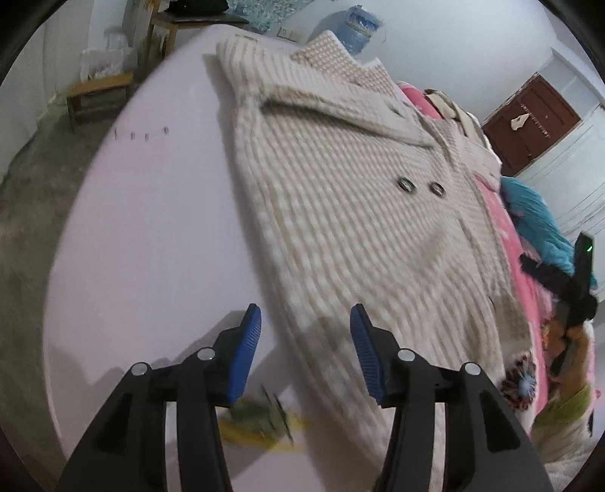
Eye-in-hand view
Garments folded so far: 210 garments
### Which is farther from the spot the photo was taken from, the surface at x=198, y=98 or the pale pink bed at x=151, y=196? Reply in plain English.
I think the surface at x=198, y=98.

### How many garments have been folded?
So far, 210 garments have been folded.

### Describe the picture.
A checked cream garment is spread out on a pale printed surface in a room, with an open gripper in front and a person's hand holding a black device at the right.

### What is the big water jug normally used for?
Storing drinking water

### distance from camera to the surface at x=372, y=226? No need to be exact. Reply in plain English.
The surface at x=372, y=226 sits about 19cm away.

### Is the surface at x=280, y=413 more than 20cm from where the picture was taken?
no

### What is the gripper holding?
Nothing, it's empty

